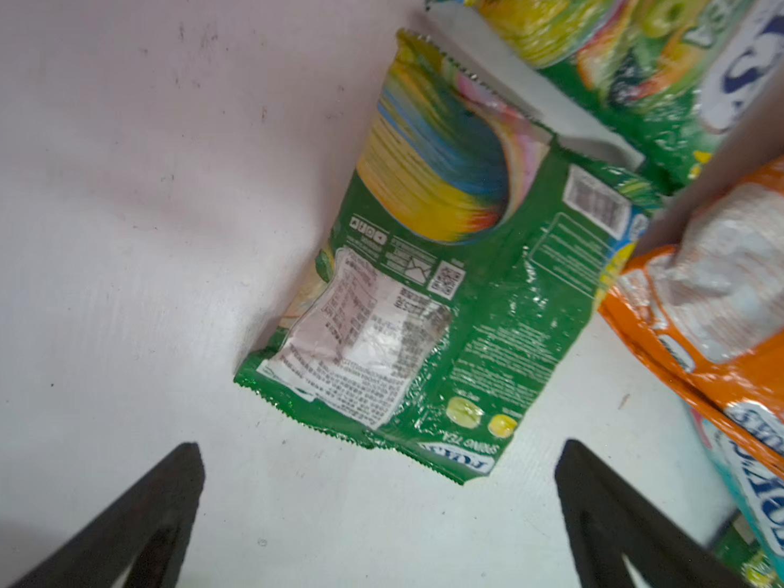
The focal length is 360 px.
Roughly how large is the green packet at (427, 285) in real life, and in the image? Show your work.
True size ~ 15.9 cm
Edges: (336, 435), (529, 119)
Size in pixels = sqrt((529 - 336)**2 + (435 - 119)**2) = 370 px
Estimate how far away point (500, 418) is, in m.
0.166
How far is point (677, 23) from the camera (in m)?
0.125
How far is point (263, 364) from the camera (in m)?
0.152
